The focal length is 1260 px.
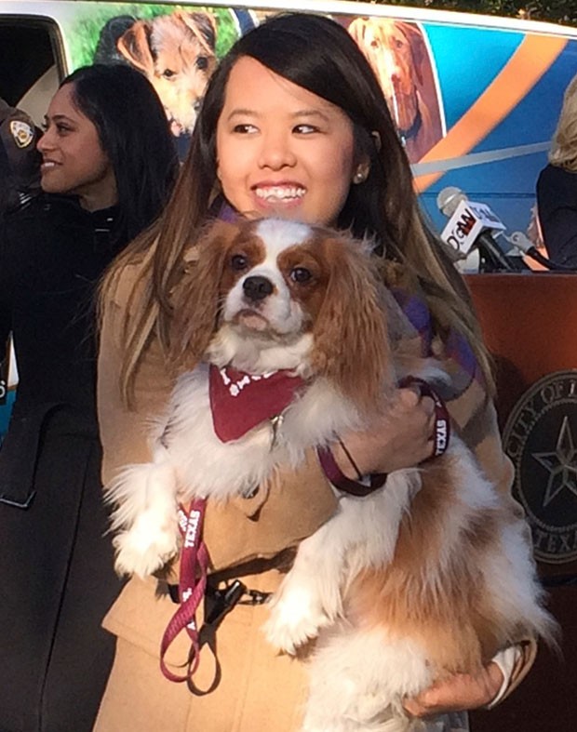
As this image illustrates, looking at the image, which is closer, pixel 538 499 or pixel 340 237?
pixel 340 237

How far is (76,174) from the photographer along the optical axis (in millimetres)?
3740

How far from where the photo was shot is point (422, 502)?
2.39 m

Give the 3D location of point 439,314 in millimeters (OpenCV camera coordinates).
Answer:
(298, -101, 2477)

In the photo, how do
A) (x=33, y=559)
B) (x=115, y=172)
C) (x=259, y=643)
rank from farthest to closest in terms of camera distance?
(x=115, y=172) > (x=33, y=559) > (x=259, y=643)

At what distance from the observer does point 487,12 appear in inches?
617

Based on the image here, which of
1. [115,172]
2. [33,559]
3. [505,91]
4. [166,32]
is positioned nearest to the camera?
[33,559]

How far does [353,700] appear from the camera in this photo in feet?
7.66

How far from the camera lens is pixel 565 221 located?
5.22 metres

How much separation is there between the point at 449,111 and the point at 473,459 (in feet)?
15.9

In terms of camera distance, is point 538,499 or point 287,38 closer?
point 287,38

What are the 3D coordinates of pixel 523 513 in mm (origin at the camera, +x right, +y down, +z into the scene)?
(495, 312, 2648)

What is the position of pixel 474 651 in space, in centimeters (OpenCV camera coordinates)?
(34, 53, 233)

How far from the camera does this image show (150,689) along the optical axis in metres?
2.25

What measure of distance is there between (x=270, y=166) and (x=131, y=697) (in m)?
1.01

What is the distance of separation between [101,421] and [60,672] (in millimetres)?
854

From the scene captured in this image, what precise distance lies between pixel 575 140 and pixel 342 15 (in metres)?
2.00

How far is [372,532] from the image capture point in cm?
230

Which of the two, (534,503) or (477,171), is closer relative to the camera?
(534,503)

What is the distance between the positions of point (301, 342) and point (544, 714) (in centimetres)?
185

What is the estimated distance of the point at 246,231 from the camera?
2318 mm

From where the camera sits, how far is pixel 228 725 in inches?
86.5

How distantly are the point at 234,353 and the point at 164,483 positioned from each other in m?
0.27
